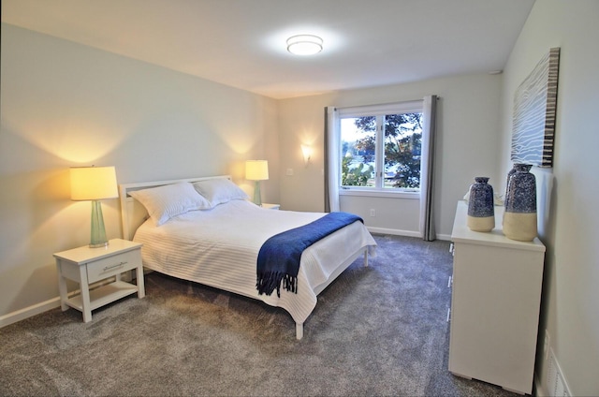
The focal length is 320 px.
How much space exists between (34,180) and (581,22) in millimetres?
3717

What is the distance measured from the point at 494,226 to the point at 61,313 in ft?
11.2

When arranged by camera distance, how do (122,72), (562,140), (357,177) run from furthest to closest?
(357,177), (122,72), (562,140)

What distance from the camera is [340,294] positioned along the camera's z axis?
118 inches

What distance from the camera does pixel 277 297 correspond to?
2.43m

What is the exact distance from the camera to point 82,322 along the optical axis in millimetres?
2568

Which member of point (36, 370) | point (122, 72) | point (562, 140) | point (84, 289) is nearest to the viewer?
point (562, 140)

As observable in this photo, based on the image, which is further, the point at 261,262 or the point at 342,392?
the point at 261,262

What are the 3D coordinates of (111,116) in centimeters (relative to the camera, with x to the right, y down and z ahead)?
(-188, -82, 323)

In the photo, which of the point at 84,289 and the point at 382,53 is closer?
the point at 84,289

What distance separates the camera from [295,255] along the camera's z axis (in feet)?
7.88

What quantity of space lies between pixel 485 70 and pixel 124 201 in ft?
14.9

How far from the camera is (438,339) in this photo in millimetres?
2287

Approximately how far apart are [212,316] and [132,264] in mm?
925

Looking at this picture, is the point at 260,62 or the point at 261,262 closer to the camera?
the point at 261,262

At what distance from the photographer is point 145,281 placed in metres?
3.40

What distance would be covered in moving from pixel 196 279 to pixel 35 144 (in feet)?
5.73

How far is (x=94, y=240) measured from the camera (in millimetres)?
2857

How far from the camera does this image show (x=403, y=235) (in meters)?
5.05

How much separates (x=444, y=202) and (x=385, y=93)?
1858 millimetres

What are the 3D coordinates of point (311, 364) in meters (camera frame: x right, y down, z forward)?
(0.07, 1.04, 2.02)

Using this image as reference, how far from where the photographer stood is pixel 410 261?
3865 mm

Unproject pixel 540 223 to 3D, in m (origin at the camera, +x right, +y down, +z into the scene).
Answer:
(1.41, 0.15, 1.89)
